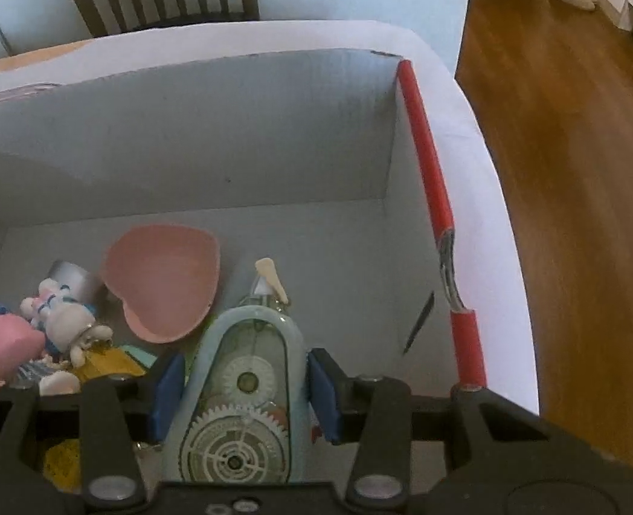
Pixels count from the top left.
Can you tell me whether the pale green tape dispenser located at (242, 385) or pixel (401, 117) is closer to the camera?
the pale green tape dispenser located at (242, 385)

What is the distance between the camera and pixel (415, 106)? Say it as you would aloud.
seventeen centimetres

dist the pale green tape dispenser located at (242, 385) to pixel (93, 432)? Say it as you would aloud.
six centimetres

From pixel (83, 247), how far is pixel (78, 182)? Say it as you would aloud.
five centimetres

